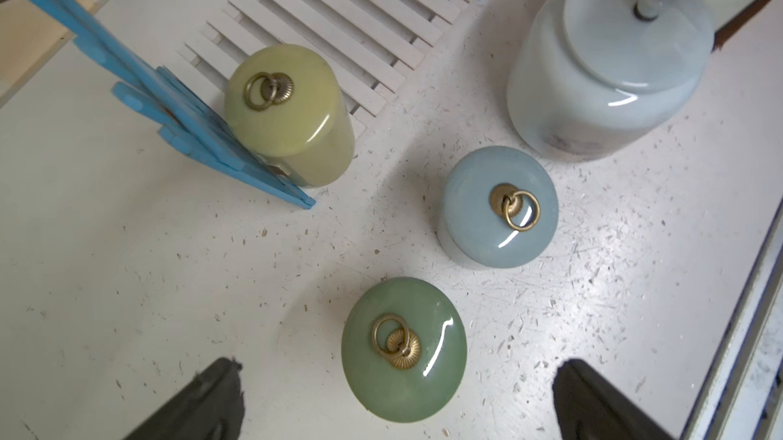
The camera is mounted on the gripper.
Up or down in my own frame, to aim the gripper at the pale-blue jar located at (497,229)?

Down.

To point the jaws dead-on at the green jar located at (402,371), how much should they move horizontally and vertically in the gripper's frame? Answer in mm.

Right by 1 millimeter / down by 90 millimeters.

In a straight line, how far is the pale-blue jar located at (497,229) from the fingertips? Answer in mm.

135 millimeters.

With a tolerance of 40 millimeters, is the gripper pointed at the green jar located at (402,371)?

No.

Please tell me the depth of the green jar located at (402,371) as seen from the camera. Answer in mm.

194 millimeters.

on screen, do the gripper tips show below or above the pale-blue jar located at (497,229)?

In the shot, the gripper tips are below the pale-blue jar located at (497,229).

